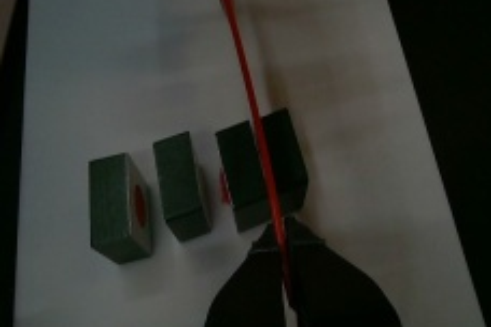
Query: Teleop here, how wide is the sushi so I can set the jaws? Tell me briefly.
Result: Somewhere near 22 mm.
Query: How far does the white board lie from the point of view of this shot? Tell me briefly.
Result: Around 228 mm.
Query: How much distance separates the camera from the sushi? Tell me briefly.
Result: Estimated at 172 mm.
